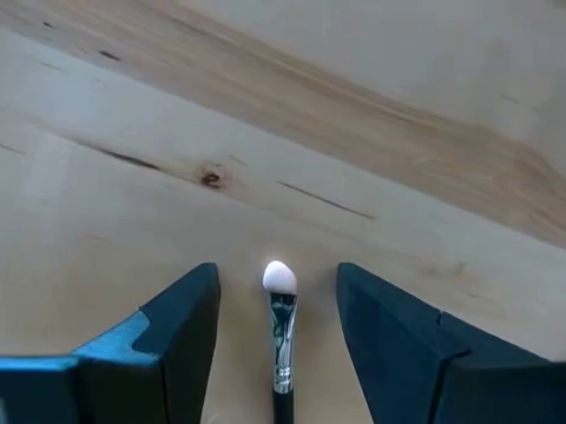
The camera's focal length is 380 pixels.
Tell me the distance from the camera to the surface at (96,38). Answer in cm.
8.5 cm
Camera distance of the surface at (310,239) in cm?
10.0 cm
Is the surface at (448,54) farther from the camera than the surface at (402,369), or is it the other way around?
the surface at (448,54)
